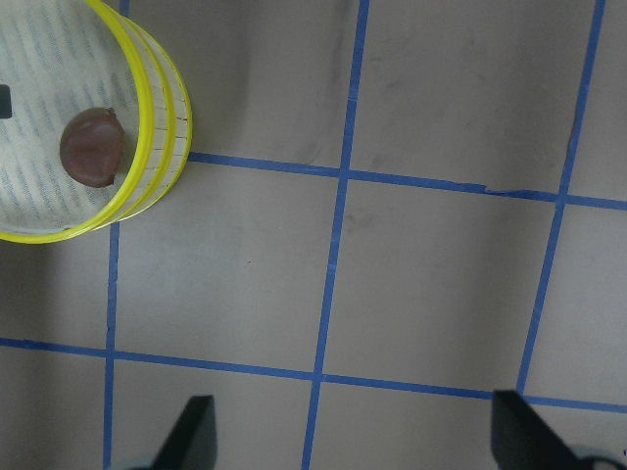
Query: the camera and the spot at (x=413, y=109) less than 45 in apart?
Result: Yes.
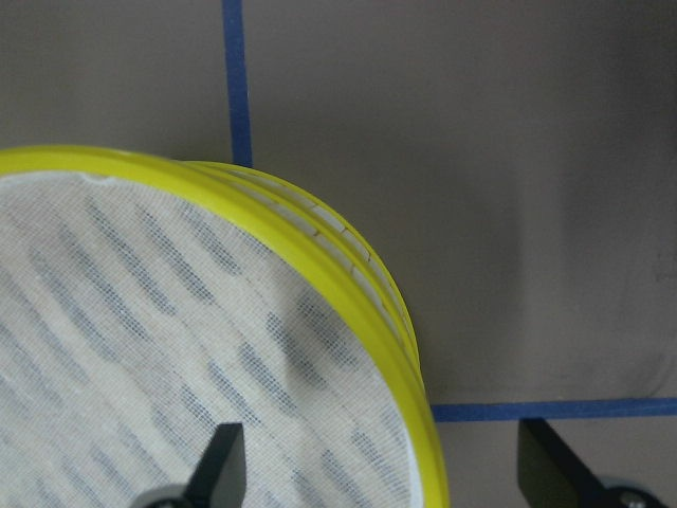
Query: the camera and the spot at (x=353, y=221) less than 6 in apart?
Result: No.
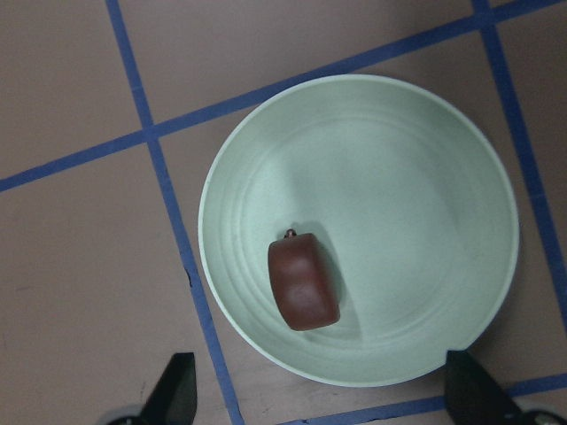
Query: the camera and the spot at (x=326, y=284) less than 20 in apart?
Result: Yes.
